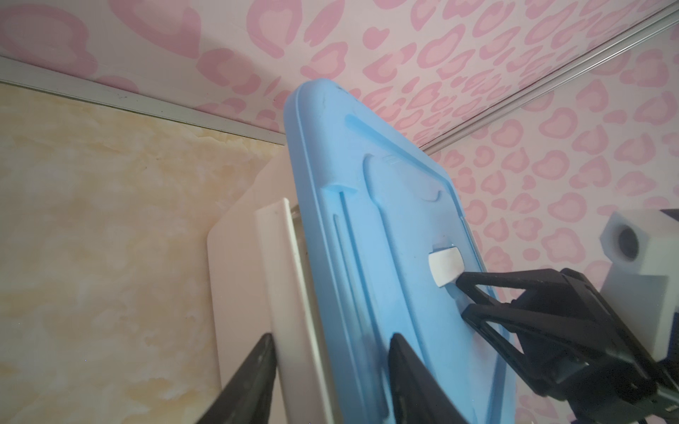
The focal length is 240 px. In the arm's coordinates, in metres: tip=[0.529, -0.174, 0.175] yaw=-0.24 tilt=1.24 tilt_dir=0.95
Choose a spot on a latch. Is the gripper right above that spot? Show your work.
Latch: pixel (280, 294)
Going straight down, the gripper lands at: (328, 348)
Error right in the image ≈ -0.023 m
Error up in the image ≈ 0.016 m
Image right, in the arm's axes = (cos(yaw), sin(yaw)) = (cos(-0.24), sin(-0.24)) = (0.971, -0.238)
Image up, in the arm's axes = (-sin(yaw), cos(yaw)) = (0.238, 0.971)
Move = error right × image right + error up × image up = -0.023 × (0.971, -0.238) + 0.016 × (0.238, 0.971) = (-0.019, 0.021) m
Target = tip + move = (0.529, -0.174) + (-0.019, 0.021) = (0.510, -0.153) m
Length of the move = √((-0.019)² + 0.021²) = 0.028 m
Lined up (within 0.02 m)? 0.028 ≥ 0.02, so no
